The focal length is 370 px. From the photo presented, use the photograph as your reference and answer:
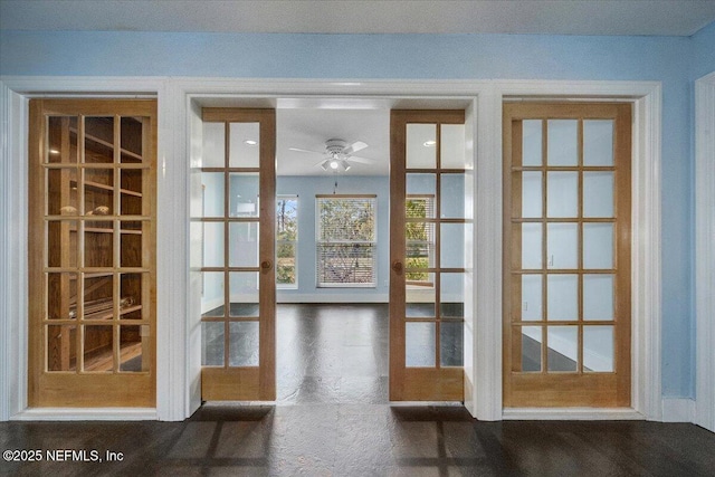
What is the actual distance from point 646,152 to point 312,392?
2.83 meters

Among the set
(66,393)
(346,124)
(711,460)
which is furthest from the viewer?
(346,124)

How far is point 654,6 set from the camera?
6.87 ft

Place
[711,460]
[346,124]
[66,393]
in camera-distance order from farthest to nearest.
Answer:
[346,124], [66,393], [711,460]

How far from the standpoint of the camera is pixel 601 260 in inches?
99.6

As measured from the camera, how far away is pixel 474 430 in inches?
89.2

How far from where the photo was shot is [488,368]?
2398mm

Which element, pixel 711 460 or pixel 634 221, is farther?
pixel 634 221

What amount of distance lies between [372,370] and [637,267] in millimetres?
2169

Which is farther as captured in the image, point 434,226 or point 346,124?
point 346,124

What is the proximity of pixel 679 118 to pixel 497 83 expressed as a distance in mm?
1208

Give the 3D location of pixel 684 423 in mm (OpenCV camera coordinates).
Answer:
(2058, 1168, 2346)

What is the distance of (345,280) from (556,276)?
5384mm

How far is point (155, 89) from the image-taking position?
2379 millimetres

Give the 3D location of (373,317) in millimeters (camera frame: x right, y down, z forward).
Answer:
(263, 1289, 6055)

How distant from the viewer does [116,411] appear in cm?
239

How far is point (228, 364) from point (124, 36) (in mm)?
2253

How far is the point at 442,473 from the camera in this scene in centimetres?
184

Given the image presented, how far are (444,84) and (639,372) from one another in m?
2.26

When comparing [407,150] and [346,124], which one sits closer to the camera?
[407,150]

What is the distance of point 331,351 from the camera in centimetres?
400

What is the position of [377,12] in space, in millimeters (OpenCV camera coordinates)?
(113, -1308, 2158)

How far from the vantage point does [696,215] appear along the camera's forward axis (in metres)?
2.36
